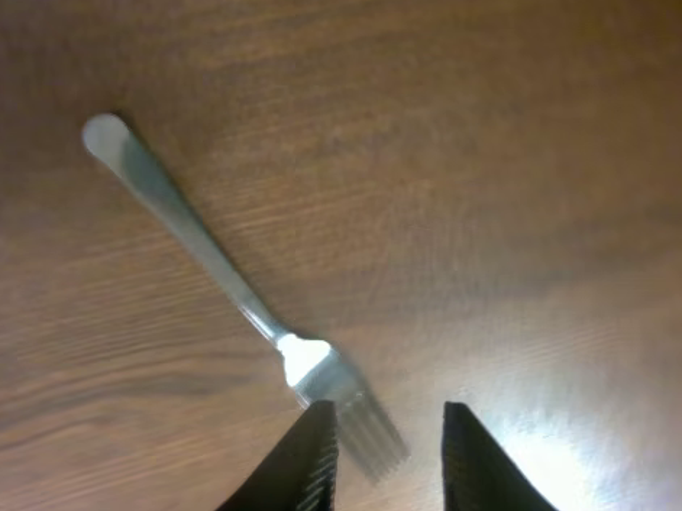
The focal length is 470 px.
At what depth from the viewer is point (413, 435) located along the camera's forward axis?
0.707 feet

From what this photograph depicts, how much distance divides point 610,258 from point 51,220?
0.821 feet

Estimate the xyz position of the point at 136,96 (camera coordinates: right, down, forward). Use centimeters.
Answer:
(-8.5, -6.7, 20.4)

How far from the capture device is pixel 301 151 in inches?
8.17

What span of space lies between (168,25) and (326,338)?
0.490 ft

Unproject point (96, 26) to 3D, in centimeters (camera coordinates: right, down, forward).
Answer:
(-10.1, -9.5, 20.2)

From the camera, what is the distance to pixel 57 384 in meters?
0.208

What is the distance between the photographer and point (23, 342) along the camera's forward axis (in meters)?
0.207

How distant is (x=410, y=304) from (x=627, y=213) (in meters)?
0.115

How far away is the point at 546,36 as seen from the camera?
0.686 feet

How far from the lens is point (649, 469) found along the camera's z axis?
221mm

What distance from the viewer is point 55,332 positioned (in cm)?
20.7

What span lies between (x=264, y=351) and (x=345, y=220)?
6.8 cm

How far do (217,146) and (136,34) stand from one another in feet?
0.186

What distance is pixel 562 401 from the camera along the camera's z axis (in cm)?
21.8

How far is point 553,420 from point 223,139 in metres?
0.200

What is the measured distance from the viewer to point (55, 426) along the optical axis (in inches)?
8.23

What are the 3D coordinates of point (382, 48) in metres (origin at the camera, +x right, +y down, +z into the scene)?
(0.019, -0.092, 0.207)
